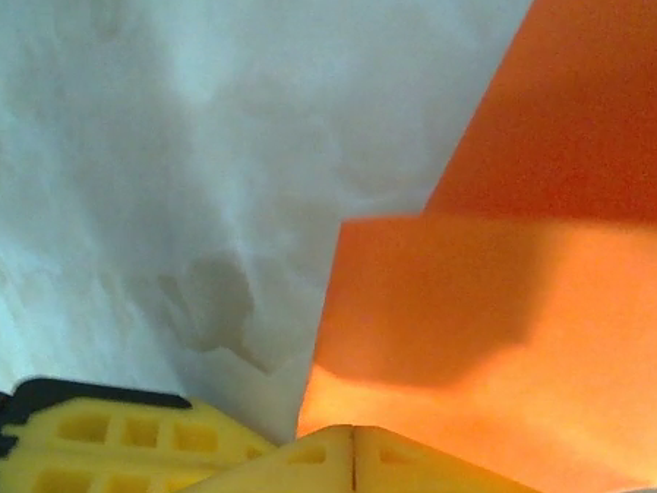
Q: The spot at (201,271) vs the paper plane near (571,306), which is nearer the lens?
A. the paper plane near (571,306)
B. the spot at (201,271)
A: A.
